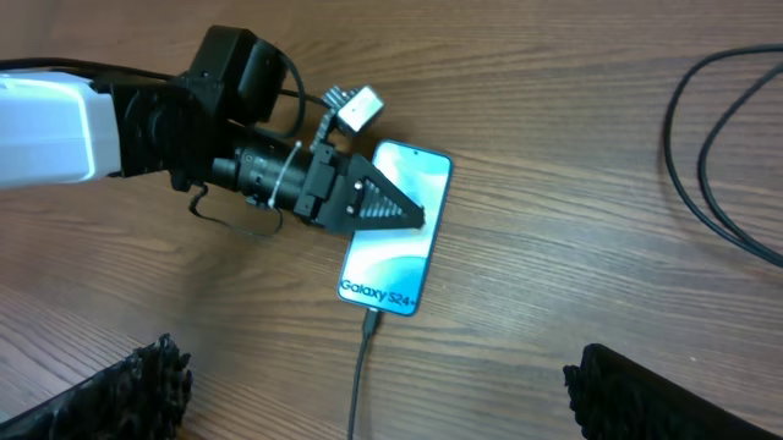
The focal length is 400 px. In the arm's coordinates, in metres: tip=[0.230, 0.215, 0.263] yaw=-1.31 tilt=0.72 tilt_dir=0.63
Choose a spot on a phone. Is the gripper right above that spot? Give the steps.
Phone: at (387, 257)
Spot straight below the gripper: (484, 327)
Offset right in the picture ≈ -0.084 m
Offset up in the picture ≈ 0.064 m
Picture right, in the arm's axes = (cos(yaw), sin(yaw)) = (cos(-1.31), sin(-1.31)) = (0.258, -0.966)
Picture up, in the arm's axes = (-sin(yaw), cos(yaw)) = (0.966, 0.258)
Move = offset right × picture right + offset up × picture up = -0.084 × (0.258, -0.966) + 0.064 × (0.966, 0.258) = (0.040, 0.098) m
Target = tip + move = (0.230, 0.215) + (0.040, 0.098) = (0.270, 0.313) m
Distance to move = √(0.040² + 0.098²) = 0.106 m
Lined up (within 0.02 m)? 0.106 ≥ 0.02, so no
